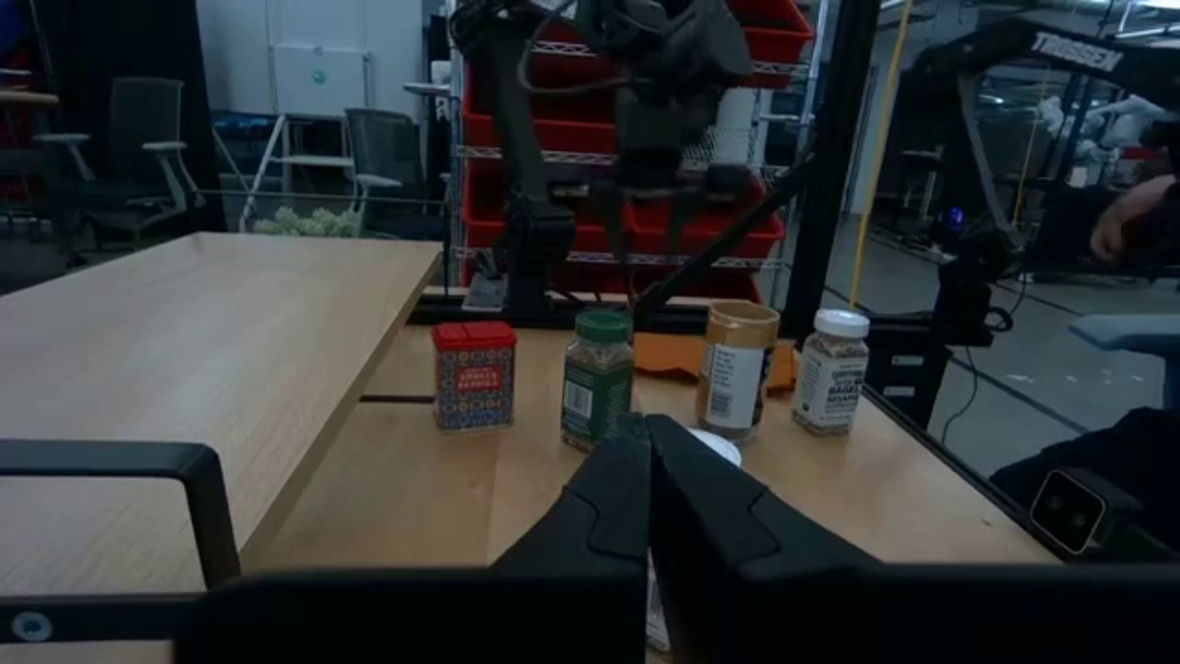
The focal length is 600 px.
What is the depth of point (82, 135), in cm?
313.0
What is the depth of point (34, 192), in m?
3.336
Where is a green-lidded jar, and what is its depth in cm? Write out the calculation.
Position in the image: (600, 356)
Opposite edges: (565, 378), (631, 383)
Apparent size = √((631 − 565)² + (383 − 378)²) = 66 px
Physical size ≈ 5.3 cm
Distance from the camera = focal length × physical size ÷ apparent size = 600 × 5.3 ÷ 66 = 48.2 cm
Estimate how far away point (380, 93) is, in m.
3.969
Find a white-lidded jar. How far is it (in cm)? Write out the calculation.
Position in the image: (834, 366)
Opposite edges: (819, 435), (844, 310)
Apparent size = √((844 − 819)² + (435 − 310)²) = 127 px
Physical size ≈ 11.4 cm
Distance from the camera = focal length × physical size ÷ apparent size = 600 × 11.4 ÷ 127 = 53.9 cm
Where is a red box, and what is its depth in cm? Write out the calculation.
Position in the image: (472, 343)
Opposite edges: (435, 377), (513, 374)
Apparent size = √((513 − 435)² + (377 − 374)²) = 78 px
Physical size ≈ 6.3 cm
Distance from the camera = focal length × physical size ÷ apparent size = 600 × 6.3 ÷ 78 = 48.5 cm
